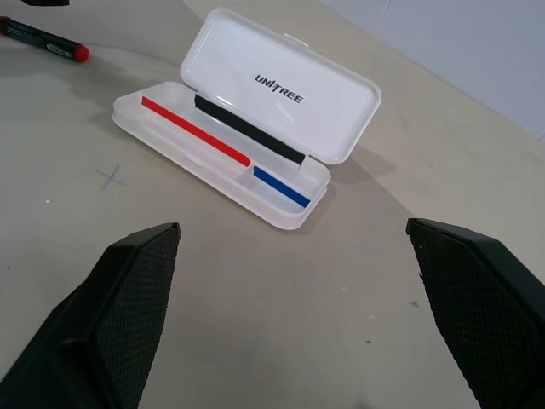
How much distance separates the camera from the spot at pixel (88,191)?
About 22.6 cm from the camera.
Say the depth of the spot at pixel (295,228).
25.3 cm from the camera.
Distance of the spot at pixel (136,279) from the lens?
I'd say 7.1 cm.
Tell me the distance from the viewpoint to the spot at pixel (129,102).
Around 28.5 cm.
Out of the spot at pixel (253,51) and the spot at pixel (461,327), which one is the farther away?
The spot at pixel (253,51) is the more distant one.
